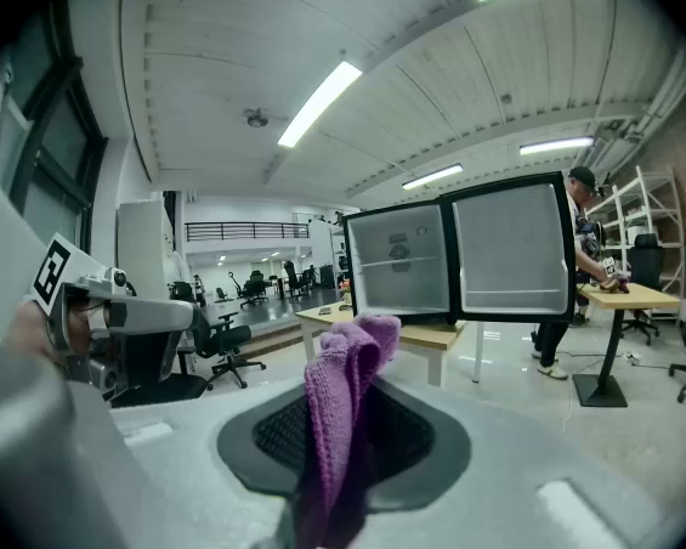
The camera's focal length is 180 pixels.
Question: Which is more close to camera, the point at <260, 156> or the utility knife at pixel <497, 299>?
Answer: no utility knife in this image

Question: What's the length of the vector from the point at <475, 235> to the point at <293, 443>? Write numbers in words.
Answer: sixty-seven centimetres

Question: Work out how far the point at <482, 245> is from the camera's viewpoint. Write numbers in words.
Answer: fifty centimetres

Question: How far away from the viewer does the fridge at pixel <402, 262> sit? Write numbers in words.
Answer: eighty-nine centimetres

Question: Find the cloth and give the pixel.
Answer: <338, 414>

